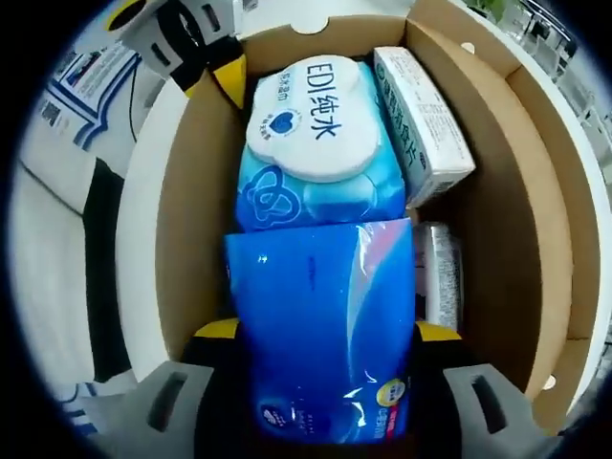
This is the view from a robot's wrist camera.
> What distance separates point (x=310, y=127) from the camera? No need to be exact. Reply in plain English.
I'd say 0.09 metres.
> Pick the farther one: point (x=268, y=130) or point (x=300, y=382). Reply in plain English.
I think point (x=268, y=130).
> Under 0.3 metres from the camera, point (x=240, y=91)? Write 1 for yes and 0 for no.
1
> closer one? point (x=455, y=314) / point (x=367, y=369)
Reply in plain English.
It's point (x=367, y=369).
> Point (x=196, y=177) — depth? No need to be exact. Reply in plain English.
The depth is 0.09 metres.
